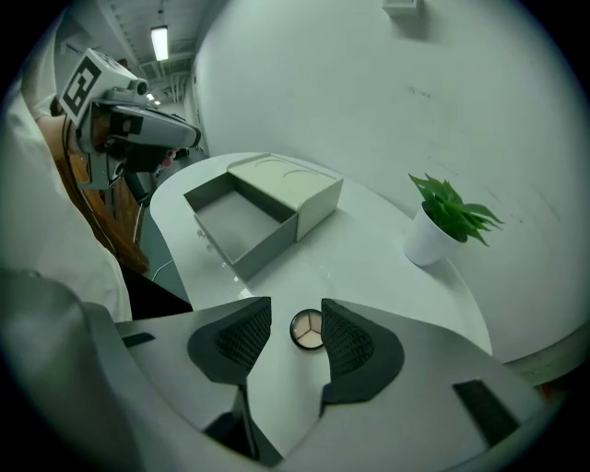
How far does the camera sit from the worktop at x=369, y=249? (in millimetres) 252 mm.
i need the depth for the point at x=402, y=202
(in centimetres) 34.6 cm.
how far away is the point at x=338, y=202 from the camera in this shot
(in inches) 13.8 in.
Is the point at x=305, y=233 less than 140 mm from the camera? No.
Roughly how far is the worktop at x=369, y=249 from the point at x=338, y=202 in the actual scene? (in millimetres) 152 mm.
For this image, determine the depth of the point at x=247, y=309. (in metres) 0.085 m.
